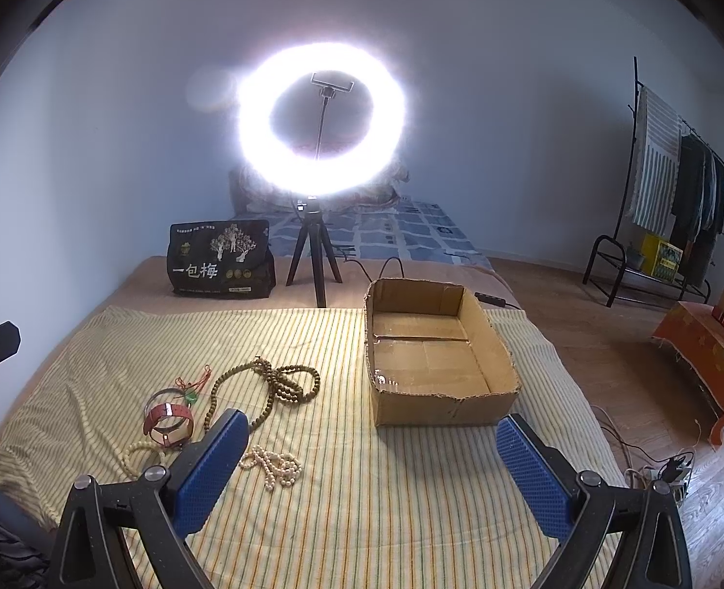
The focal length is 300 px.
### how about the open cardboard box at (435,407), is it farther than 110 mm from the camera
yes

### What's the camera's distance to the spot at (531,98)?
136.3 cm

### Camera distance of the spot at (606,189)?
153.9 cm

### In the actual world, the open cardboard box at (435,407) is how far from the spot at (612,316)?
170.7 cm

